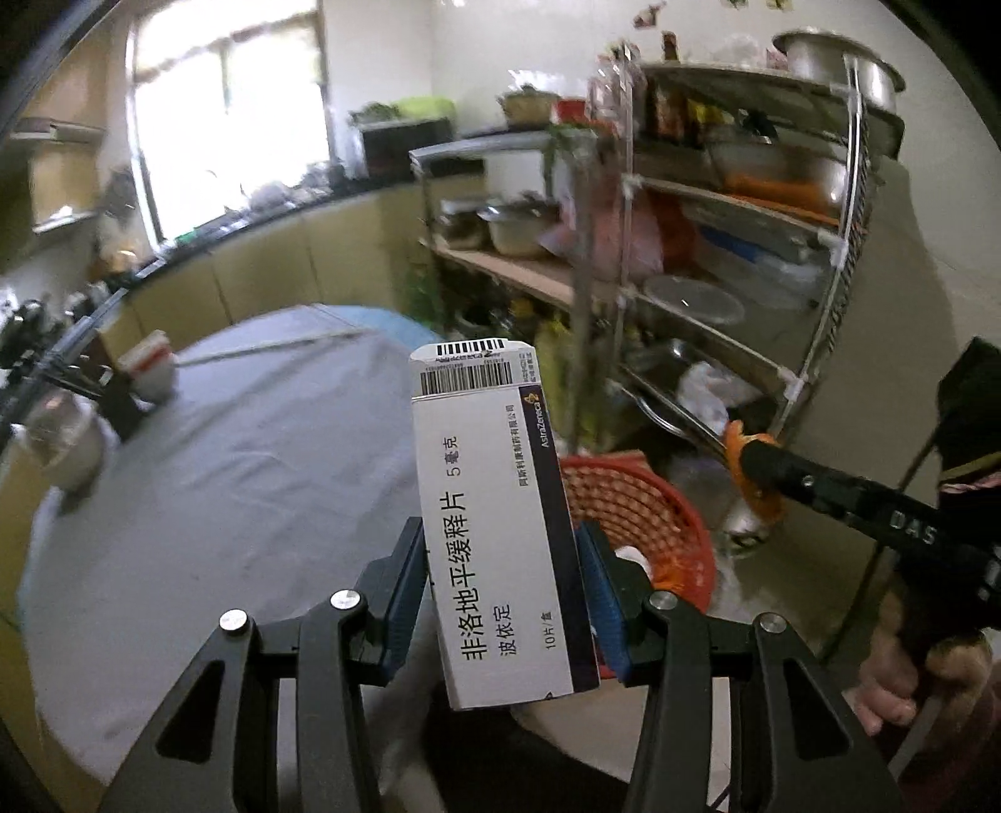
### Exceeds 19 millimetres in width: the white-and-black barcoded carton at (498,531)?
Yes

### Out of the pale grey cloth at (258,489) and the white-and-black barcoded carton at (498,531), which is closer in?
The white-and-black barcoded carton

